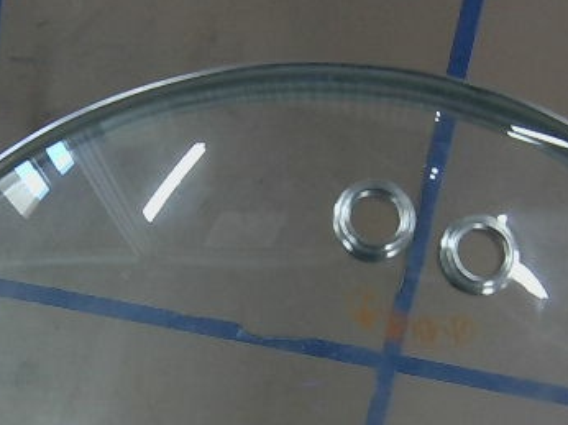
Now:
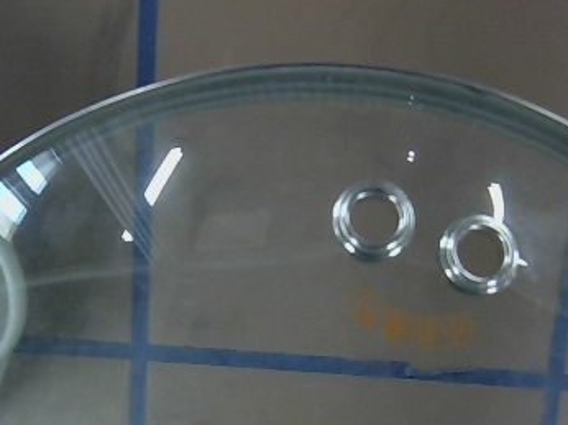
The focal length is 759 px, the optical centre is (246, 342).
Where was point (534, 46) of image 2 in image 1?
[406, 6]
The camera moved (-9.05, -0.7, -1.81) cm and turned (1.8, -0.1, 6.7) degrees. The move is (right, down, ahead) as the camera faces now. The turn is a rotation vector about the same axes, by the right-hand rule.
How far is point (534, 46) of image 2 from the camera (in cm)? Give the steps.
In image 1: (406, 6)
Lens distortion: small
Corrected for the turn = (406, 6) rotated by (-1.8, 0.1, -6.7) degrees = (367, 18)
Disparity in x = 367 - 534 = -167 px
Pixels from centre = 367 - 246 = 121 px
Depth = (focal length * move right - pixels from centre * move ahead) / disparity = (759 * (-9.05) - 121 * (-1.81)) / (-167) = (-6868.95 - (-219.01)) / (-167) = -6649.94 / (-167) = 39.8 cm
